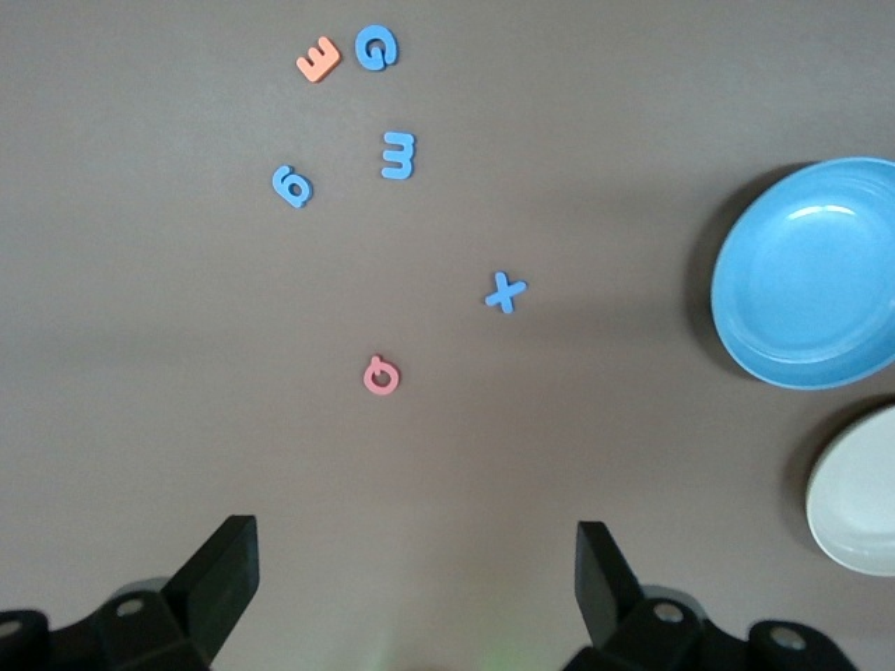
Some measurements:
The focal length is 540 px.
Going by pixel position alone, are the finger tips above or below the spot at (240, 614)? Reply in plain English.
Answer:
The finger tips appear above the spot at (240, 614) in the 2D image.
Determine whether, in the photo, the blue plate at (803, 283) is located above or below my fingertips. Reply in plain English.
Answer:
The blue plate at (803, 283) appears above the fingertips in the photo.
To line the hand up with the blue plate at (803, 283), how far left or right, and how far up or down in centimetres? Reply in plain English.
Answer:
Move 31.0cm right and 8.6cm up to align with the blue plate.
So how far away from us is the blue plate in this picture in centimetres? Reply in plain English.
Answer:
45.8cm, roughly.
